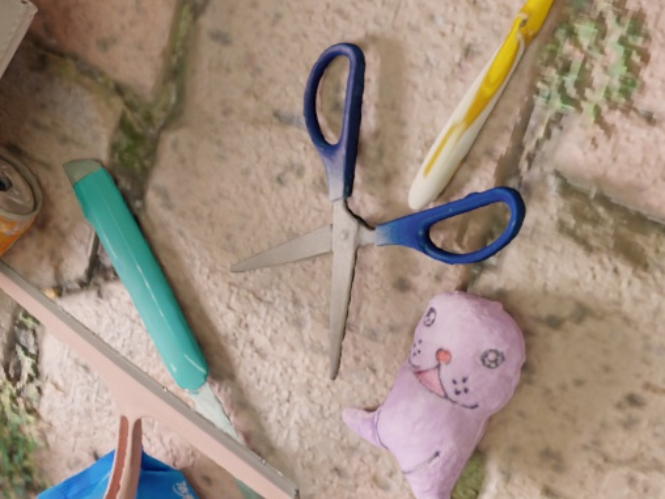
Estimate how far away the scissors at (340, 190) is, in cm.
59.6
